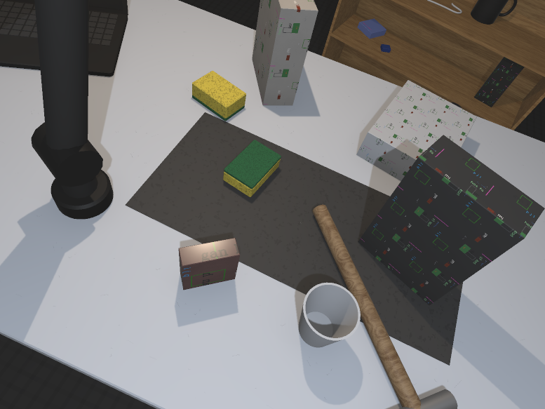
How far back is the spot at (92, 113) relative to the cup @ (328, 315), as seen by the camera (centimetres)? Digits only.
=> 15.0
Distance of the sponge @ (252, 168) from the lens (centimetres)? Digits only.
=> 66.9
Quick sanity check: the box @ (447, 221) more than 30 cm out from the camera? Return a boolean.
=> True
